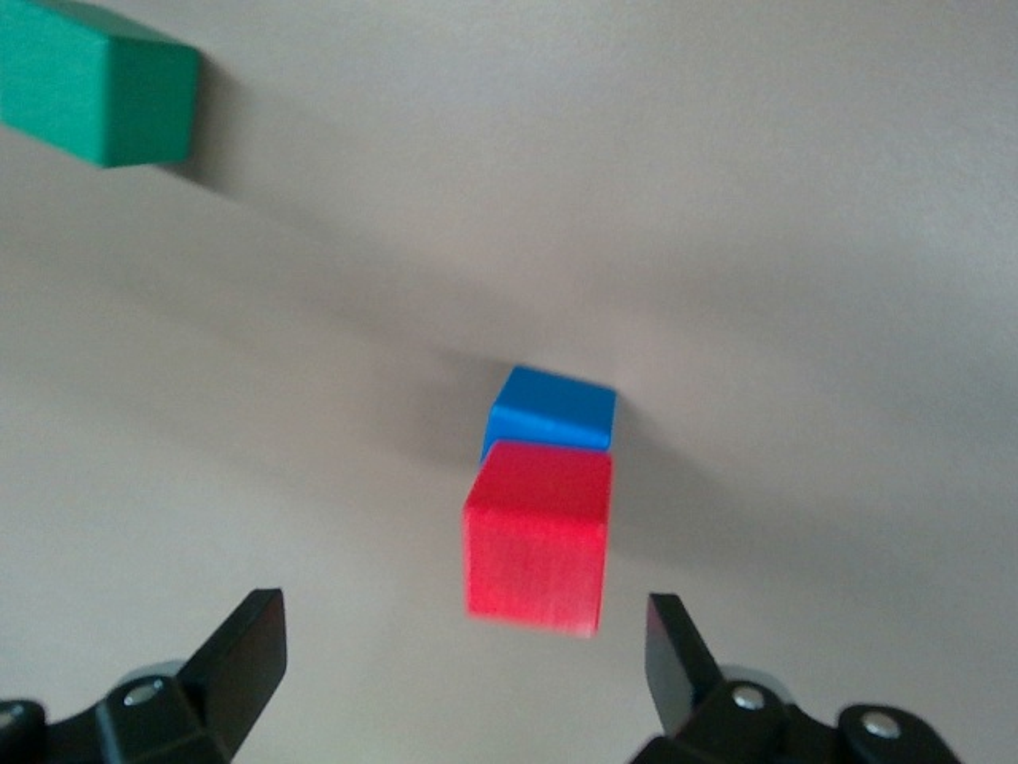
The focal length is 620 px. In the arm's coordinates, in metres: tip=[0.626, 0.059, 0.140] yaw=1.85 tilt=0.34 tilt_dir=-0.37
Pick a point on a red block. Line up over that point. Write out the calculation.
Red block: pixel (535, 513)
Where the gripper would land: (503, 524)
Error right in the picture ≈ 0.010 m
Error up in the picture ≈ 0.002 m
Picture right, in the arm's axes = (cos(yaw), sin(yaw)) = (cos(1.85), sin(1.85)) = (-0.276, 0.961)
Picture up, in the arm's axes = (-sin(yaw), cos(yaw)) = (-0.961, -0.276)
Move = error right * picture right + error up * picture up = 0.010 * (-0.276, 0.961) + 0.002 * (-0.961, -0.276) = (-0.005, 0.009) m
Target = tip + move = (0.626, 0.059) + (-0.005, 0.009) = (0.621, 0.068) m
Length of the move = sqrt((-0.005)^2 + 0.009^2) = 0.010 m
Lined up before the move (within 0.02 m)? 0.010 < 0.02, so yes
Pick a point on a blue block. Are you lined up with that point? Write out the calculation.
Blue block: pixel (543, 406)
Where the gripper would land: (503, 524)
Error right in the picture ≈ 0.003 m
Error up in the picture ≈ 0.012 m
Picture right, in the arm's axes = (cos(yaw), sin(yaw)) = (cos(1.85), sin(1.85)) = (-0.276, 0.961)
Picture up, in the arm's axes = (-sin(yaw), cos(yaw)) = (-0.961, -0.276)
Move = error right * picture right + error up * picture up = 0.003 * (-0.276, 0.961) + 0.012 * (-0.961, -0.276) = (-0.012, 0.000) m
Target = tip + move = (0.626, 0.059) + (-0.012, 0.000) = (0.614, 0.059) m
Length of the move = sqrt((-0.012)^2 + 0.000^2) = 0.012 m
Lined up (within 0.02 m)? 0.012 < 0.02, so yes
